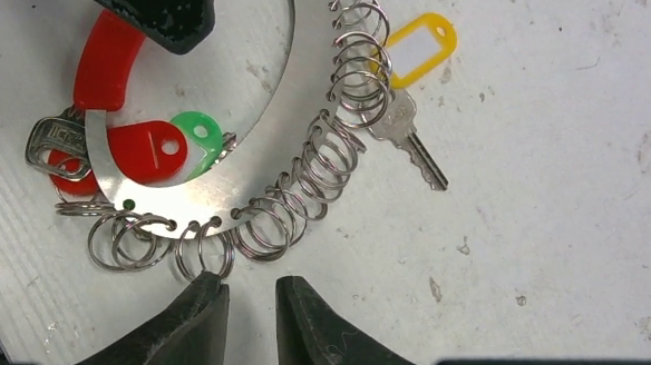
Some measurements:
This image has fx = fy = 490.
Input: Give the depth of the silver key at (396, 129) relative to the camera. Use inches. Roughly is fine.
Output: 8
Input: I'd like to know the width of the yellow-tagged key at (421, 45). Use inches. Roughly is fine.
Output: 1
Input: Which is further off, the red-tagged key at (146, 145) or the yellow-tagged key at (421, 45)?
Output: yellow-tagged key
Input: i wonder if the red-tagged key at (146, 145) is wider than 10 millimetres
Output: Yes.
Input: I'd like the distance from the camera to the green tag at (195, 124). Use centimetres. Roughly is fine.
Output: 18
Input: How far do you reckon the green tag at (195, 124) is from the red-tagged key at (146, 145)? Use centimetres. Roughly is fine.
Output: 2
